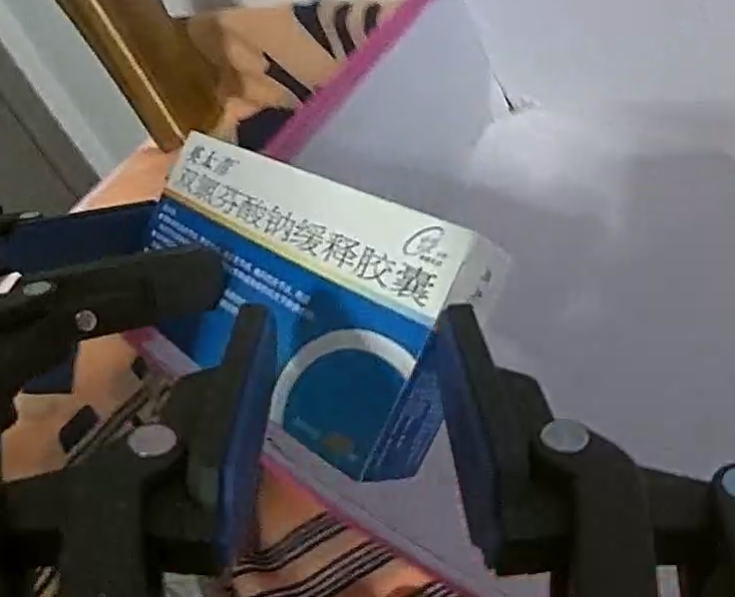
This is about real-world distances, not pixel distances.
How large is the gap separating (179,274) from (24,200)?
1434 millimetres

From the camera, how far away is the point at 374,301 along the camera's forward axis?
137mm

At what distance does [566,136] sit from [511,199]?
0.163 ft

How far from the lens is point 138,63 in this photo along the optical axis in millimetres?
441

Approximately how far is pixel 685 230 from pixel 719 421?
0.094 metres

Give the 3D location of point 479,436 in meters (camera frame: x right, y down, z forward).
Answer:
(0.016, 0.021, 0.088)

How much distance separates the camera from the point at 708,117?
26.2 cm

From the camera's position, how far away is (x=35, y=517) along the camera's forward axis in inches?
2.83

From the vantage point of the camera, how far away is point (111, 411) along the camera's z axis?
0.338 metres

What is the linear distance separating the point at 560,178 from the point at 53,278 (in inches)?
9.87

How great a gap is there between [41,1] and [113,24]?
73.6cm

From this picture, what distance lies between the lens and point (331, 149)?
26.2 centimetres

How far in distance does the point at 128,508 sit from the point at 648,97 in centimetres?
29.4

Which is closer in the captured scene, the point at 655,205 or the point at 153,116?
the point at 655,205

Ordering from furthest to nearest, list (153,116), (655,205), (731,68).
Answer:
(153,116) → (655,205) → (731,68)

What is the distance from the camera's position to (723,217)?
0.816 feet

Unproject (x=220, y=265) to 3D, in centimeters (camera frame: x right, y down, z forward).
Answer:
(-3.8, -0.8, 15.8)

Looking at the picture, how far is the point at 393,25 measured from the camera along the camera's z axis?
26.6 centimetres

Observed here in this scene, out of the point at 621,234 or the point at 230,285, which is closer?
the point at 230,285

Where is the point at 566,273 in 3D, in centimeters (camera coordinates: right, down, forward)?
(9.1, -0.9, 27.3)

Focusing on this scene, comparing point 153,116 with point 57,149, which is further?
point 57,149

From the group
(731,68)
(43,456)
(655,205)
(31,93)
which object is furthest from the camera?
(31,93)

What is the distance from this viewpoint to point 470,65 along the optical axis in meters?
0.315
